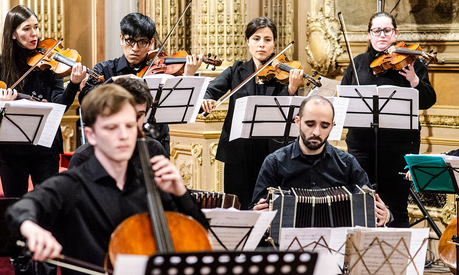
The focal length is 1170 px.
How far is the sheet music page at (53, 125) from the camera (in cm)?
653.5
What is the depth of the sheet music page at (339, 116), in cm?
703.5
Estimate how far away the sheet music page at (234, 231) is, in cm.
413.3
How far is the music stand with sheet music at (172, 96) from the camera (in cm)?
668.7
